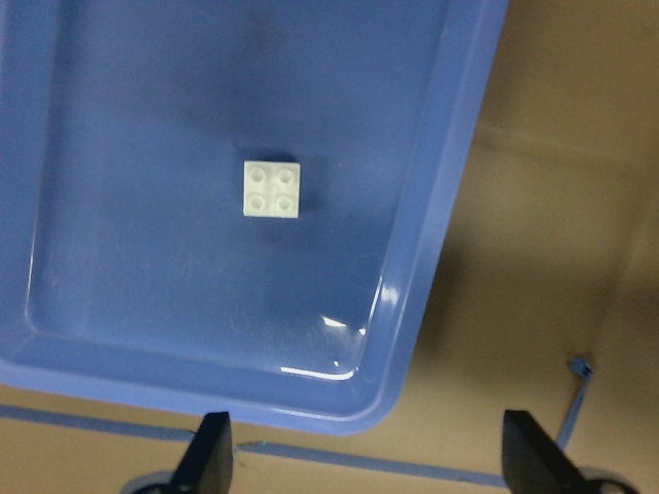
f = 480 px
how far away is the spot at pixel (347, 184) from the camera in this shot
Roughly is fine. About 30 centimetres
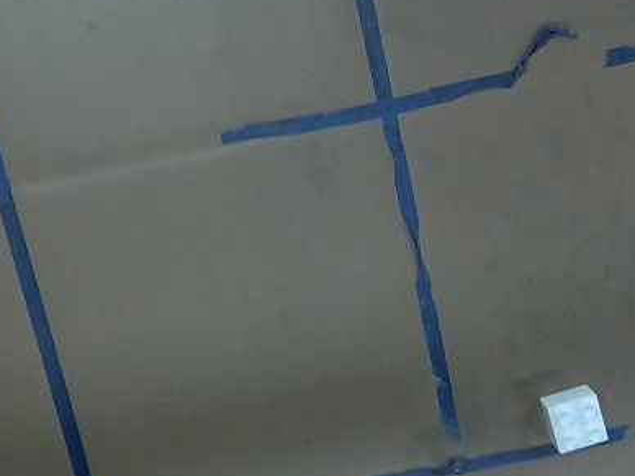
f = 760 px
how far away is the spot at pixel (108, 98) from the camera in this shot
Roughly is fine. About 46 centimetres
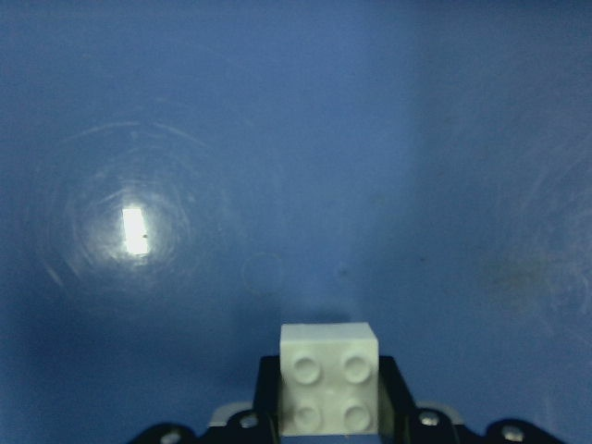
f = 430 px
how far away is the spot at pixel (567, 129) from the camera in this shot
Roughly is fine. About 16 centimetres
